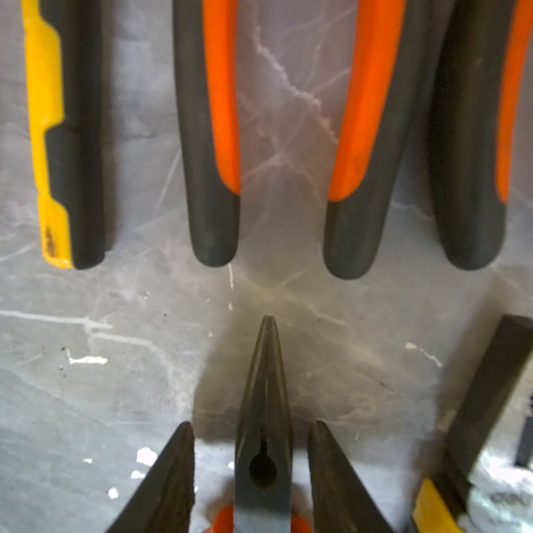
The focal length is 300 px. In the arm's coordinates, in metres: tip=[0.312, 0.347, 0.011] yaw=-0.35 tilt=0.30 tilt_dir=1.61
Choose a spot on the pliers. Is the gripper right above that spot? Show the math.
Pliers: at (388, 63)
Where the gripper would land: (247, 439)
Gap right in the picture ≈ 0.029 m
Gap up in the picture ≈ 0.094 m
Picture right, in the arm's axes = (cos(yaw), sin(yaw)) = (cos(-0.35), sin(-0.35)) = (0.939, -0.343)
Picture up, in the arm's axes = (-sin(yaw), cos(yaw)) = (0.343, 0.939)
Move = gap right × picture right + gap up × picture up = 0.029 × (0.939, -0.343) + 0.094 × (0.343, 0.939) = (0.059, 0.078) m
New position = tip + move = (0.312, 0.347) + (0.059, 0.078) = (0.371, 0.425) m
Length of the move = √(0.059² + 0.078²) = 0.098 m
Lined up (within 0.02 m)? 0.098 ≥ 0.02, so no
